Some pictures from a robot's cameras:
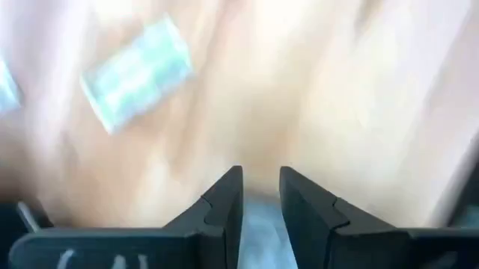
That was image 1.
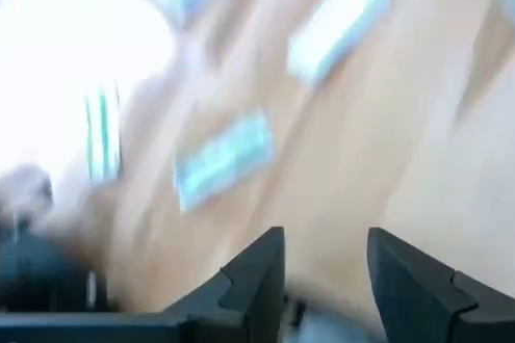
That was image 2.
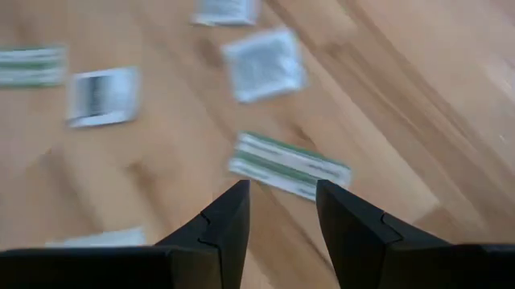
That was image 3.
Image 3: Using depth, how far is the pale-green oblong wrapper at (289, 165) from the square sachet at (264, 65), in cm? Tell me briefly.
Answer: About 8.6cm, straight-line.
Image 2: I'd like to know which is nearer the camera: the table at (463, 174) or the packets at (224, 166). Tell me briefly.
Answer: The table, it seems.
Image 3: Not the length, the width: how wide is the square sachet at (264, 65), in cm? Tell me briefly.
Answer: Around 6.1cm, I'd say.
